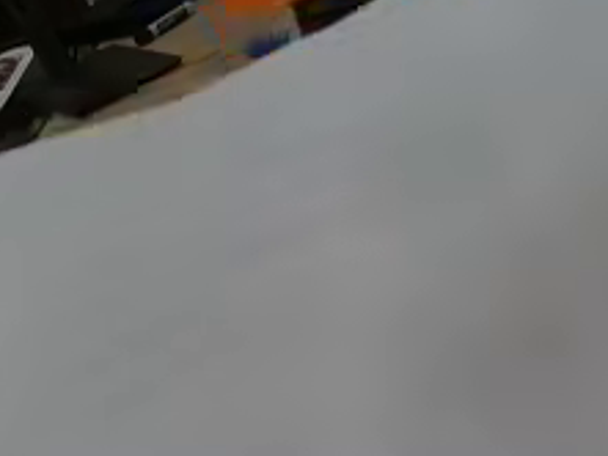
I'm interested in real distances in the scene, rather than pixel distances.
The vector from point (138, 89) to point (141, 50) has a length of 106 mm.
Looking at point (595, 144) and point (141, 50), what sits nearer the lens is point (595, 144).
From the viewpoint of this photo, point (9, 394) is 175 mm away.
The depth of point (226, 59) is 1075 mm.
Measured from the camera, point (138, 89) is 1093 mm away.
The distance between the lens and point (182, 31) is 1213 mm.
